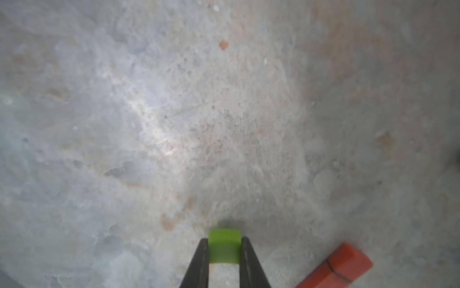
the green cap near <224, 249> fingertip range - 0.9 centimetres
